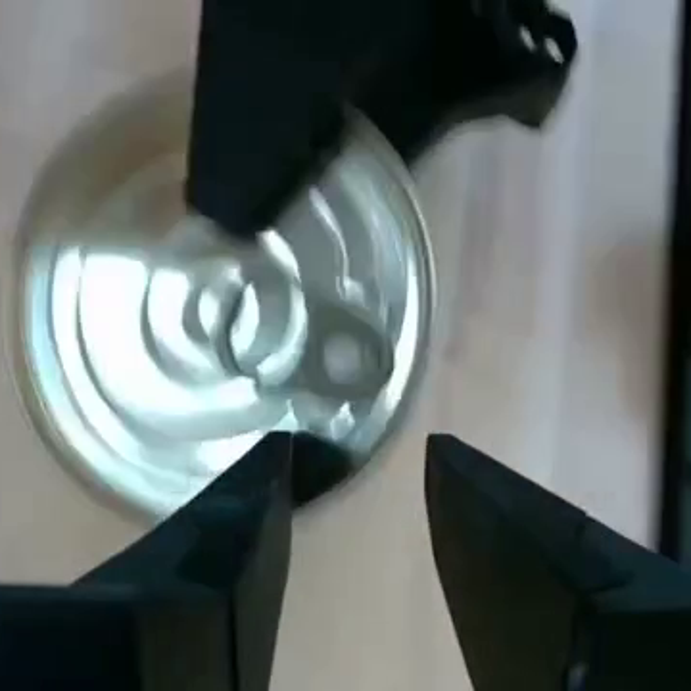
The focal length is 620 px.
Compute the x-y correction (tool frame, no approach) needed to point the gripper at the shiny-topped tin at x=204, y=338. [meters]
left: 0.024; up: 0.020

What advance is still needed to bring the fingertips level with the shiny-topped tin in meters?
0.009

